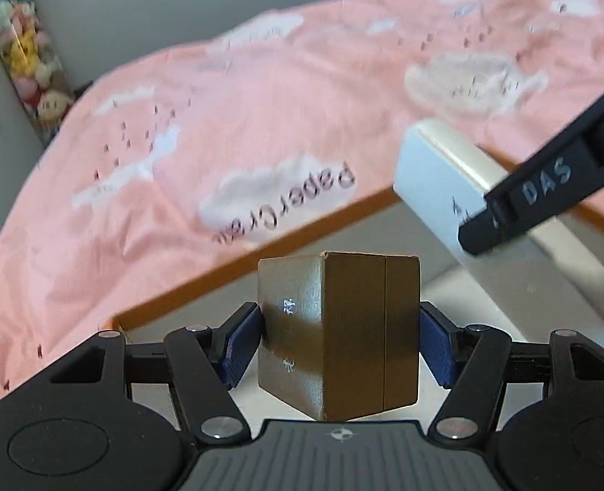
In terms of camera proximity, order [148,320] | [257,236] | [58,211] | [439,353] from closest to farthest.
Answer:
[439,353]
[148,320]
[257,236]
[58,211]

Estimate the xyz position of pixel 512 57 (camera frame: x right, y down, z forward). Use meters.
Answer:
(0.323, -0.291, 0.509)

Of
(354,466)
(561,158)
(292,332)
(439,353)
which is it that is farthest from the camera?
(292,332)

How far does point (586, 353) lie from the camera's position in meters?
0.074

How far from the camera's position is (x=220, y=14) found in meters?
1.579

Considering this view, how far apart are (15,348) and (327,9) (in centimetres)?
96.9

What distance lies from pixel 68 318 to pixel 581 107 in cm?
65.7

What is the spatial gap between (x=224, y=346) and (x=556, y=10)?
1020mm

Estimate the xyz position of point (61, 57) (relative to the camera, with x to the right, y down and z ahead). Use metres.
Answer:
(-1.219, -0.889, 1.563)

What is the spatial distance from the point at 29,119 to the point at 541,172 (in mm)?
2159

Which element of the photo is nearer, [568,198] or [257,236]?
[568,198]

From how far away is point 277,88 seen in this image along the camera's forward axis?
46.8cm

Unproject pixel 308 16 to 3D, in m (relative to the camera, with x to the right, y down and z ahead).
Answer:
(0.007, -0.566, 0.881)

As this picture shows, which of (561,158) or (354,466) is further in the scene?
(561,158)

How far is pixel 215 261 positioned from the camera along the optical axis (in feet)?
1.326

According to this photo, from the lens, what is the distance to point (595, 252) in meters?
0.213

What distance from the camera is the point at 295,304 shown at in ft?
0.428

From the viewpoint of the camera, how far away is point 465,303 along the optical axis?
29.9cm

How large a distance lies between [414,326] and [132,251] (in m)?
0.365

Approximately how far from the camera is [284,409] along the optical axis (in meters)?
0.283

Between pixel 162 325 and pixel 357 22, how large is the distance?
2.688ft

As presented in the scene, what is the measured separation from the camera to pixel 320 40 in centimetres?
54.9

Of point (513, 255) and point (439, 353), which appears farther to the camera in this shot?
point (513, 255)
